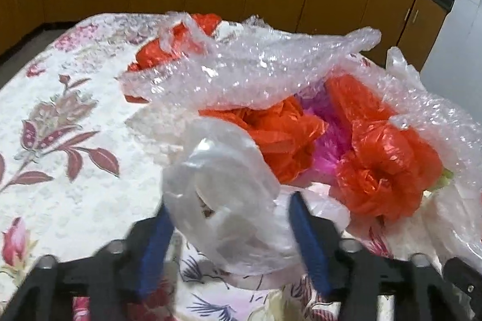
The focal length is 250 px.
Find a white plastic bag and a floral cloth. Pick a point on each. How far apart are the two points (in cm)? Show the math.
White plastic bag: at (220, 169), depth ≈ 9.0 cm
Floral cloth: at (47, 171), depth ≈ 14.7 cm
Gap in the image plane ≈ 13.3 cm
Depth gap = 14.7 − 9.0 = 5.7 cm
Straight-line distance = √(gap in the image plane² + depth gap²) = √(13.3² + 5.7²) = 14.5 cm
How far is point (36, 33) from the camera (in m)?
1.372
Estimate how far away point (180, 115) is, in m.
0.214
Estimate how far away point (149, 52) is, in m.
0.220
